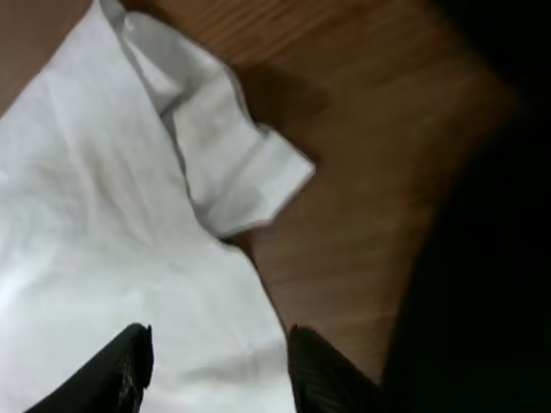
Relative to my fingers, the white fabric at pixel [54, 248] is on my left.
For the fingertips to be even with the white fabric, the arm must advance 124 mm.
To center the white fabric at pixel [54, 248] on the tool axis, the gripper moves 103 mm to the left and 48 mm down.
